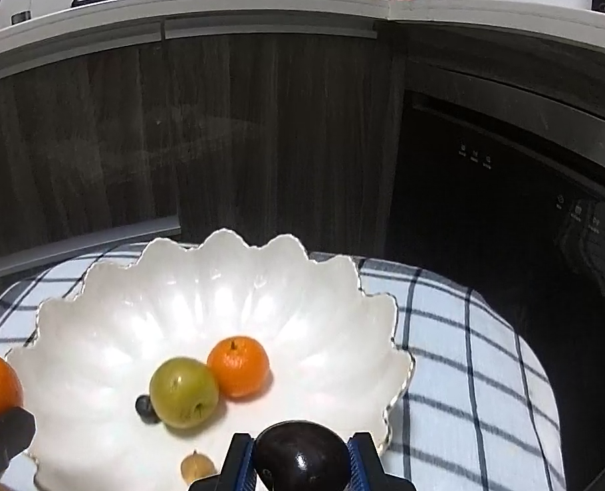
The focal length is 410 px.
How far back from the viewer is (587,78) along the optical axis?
346 millimetres

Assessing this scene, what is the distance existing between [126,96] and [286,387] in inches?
20.38

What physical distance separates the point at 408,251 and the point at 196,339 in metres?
0.514

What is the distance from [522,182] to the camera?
0.475 m

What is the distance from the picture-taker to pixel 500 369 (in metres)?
0.316

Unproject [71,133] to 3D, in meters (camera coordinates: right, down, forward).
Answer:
(-0.360, -0.198, 0.565)

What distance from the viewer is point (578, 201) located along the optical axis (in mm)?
393

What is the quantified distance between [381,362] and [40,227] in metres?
0.624

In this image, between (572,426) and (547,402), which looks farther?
(572,426)

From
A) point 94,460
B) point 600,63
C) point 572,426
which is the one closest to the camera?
point 94,460

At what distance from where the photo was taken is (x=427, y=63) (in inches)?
24.20

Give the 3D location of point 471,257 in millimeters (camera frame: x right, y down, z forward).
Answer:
(260, 10, 599)

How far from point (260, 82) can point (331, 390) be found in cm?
52.8

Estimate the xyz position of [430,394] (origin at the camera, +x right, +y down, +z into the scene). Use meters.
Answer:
(0.102, 0.114, 0.296)

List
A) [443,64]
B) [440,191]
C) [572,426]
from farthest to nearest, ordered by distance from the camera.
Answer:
[440,191], [443,64], [572,426]

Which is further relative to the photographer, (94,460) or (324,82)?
(324,82)

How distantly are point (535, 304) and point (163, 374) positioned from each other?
46.3 centimetres

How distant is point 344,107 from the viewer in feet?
2.333

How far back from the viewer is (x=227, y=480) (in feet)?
0.267

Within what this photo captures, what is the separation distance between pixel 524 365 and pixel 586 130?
0.877ft

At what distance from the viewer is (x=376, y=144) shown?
2.518ft

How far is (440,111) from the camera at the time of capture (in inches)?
23.98

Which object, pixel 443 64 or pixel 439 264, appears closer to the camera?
pixel 443 64
